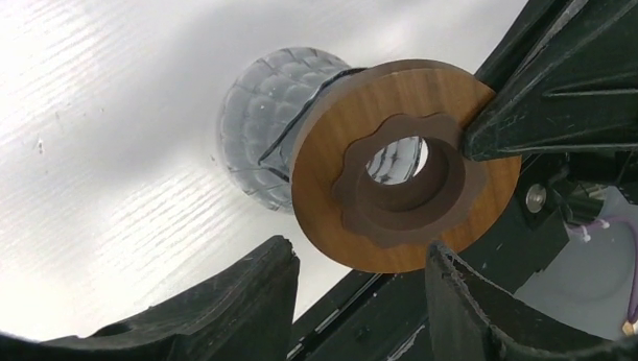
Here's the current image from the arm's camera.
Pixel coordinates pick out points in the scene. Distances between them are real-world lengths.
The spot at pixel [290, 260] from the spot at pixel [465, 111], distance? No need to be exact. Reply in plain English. Around 9cm, point to point.
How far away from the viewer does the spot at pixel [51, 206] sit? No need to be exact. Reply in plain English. Roughly 27cm.
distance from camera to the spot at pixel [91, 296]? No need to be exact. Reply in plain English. About 28cm.
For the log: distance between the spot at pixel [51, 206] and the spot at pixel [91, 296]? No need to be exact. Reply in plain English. It's about 6cm.
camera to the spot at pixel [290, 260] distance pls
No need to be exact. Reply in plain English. That's 14cm.
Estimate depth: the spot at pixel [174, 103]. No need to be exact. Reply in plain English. The spot at pixel [174, 103] sits about 29cm away.
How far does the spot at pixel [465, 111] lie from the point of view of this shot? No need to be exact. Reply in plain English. Looks like 17cm.
